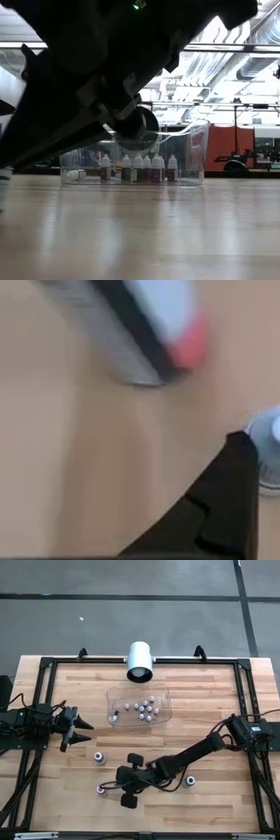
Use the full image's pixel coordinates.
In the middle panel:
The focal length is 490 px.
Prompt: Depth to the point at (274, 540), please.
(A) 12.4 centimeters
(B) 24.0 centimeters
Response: A

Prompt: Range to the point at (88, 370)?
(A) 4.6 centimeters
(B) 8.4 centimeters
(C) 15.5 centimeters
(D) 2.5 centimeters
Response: C

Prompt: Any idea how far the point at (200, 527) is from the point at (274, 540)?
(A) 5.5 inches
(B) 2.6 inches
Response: B

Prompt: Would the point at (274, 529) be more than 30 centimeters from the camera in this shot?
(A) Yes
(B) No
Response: B

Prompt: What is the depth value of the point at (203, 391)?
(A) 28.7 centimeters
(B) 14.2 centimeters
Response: B

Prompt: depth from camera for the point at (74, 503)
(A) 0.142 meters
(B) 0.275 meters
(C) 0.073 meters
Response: A

